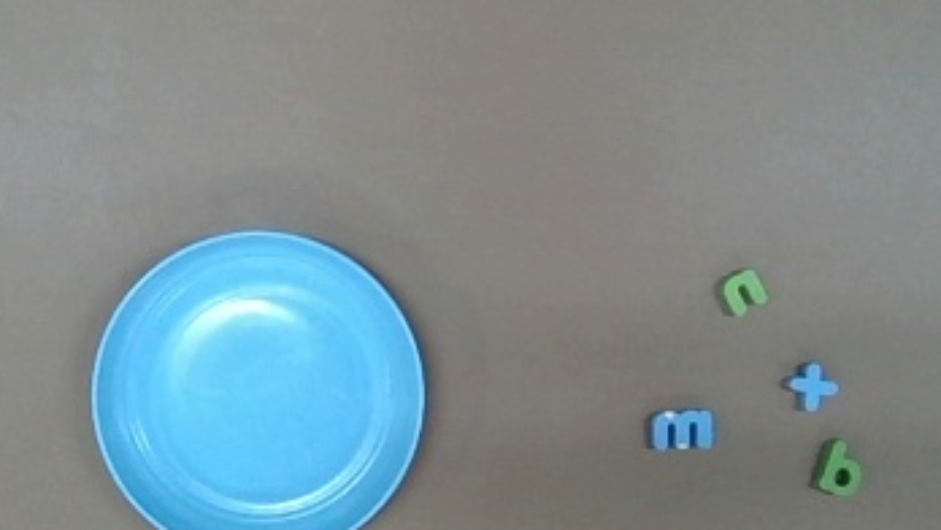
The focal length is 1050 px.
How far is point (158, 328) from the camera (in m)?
0.645
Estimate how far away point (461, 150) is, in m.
0.657
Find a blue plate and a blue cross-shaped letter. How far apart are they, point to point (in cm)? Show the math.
Blue plate: pixel (255, 388), depth ≈ 64.9 cm
Blue cross-shaped letter: pixel (809, 385), depth ≈ 65.7 cm
Difference in the image plane ≈ 34.7 cm
Depth difference = 65.7 - 64.9 = 0.8 cm
Distance = √(difference in the image plane² + depth difference²) = √(34.7² + 0.8²) = 34.7 cm
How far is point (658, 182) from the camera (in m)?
0.660
